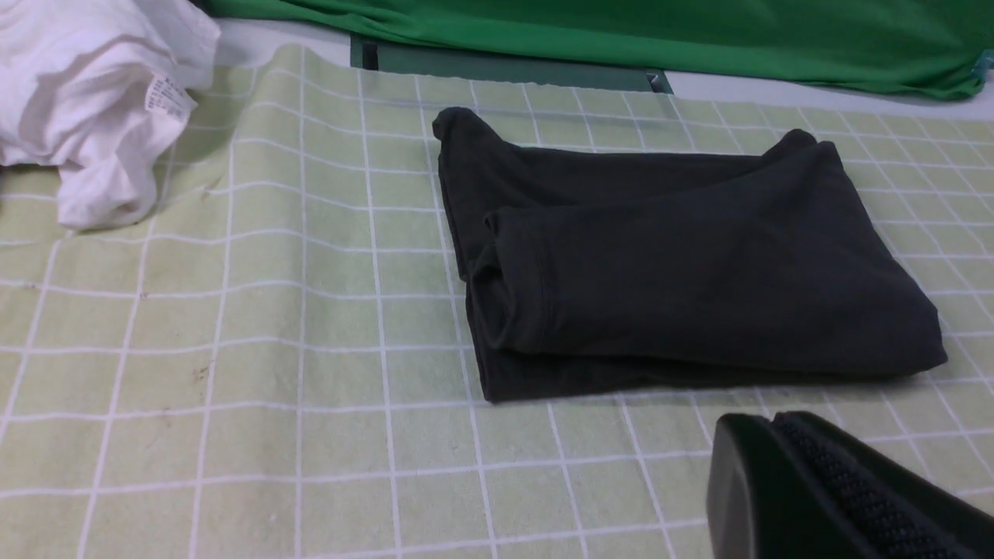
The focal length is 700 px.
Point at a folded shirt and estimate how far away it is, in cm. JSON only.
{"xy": [683, 265], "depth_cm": 43.4}
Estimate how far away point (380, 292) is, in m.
0.444
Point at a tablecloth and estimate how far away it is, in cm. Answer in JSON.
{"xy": [232, 350], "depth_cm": 38.6}
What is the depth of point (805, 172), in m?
0.532
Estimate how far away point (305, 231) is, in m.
0.449
